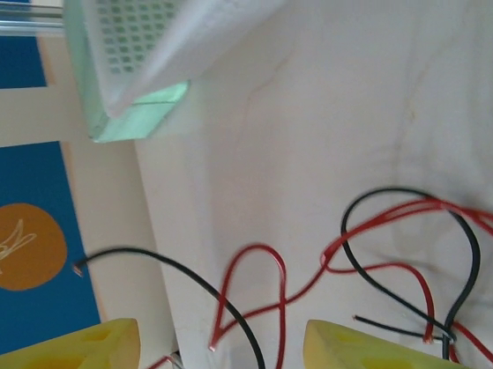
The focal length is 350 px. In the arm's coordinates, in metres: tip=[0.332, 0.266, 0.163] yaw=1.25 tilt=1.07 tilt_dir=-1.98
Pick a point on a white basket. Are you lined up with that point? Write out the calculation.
White basket: at (146, 40)
Going straight down, the gripper lands: right of the image
Offset right in the image ≈ -0.326 m
Offset up in the image ≈ 0.095 m
Image right, in the arm's axes = (cos(yaw), sin(yaw)) = (cos(1.25), sin(1.25)) = (0.315, 0.949)
Image up, in the arm's axes = (-sin(yaw), cos(yaw)) = (-0.949, 0.315)
Move = offset right × image right + offset up × image up = -0.326 × (0.315, 0.949) + 0.095 × (-0.949, 0.315) = (-0.193, -0.279) m
Goal = tip + move = (0.332, 0.266) + (-0.193, -0.279) = (0.139, -0.013) m
Distance to move = √((-0.193)² + (-0.279)²) = 0.339 m
Lined up (within 0.02 m)? 0.339 ≥ 0.02, so no
